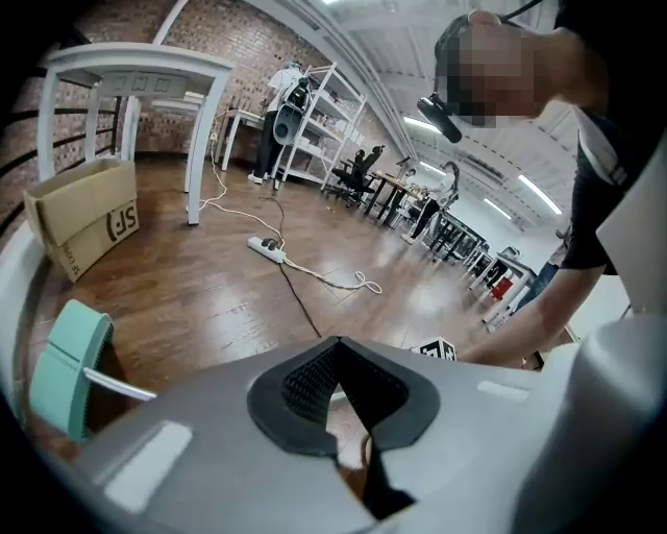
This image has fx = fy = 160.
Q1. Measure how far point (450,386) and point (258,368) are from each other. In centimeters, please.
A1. 8.9 centimeters

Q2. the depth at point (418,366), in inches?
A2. 2.7 inches

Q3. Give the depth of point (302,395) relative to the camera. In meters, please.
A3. 0.067 meters

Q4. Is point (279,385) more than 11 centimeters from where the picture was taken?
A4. No

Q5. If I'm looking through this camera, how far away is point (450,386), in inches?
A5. 1.9 inches

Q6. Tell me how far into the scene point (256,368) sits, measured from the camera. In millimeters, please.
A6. 65 millimeters

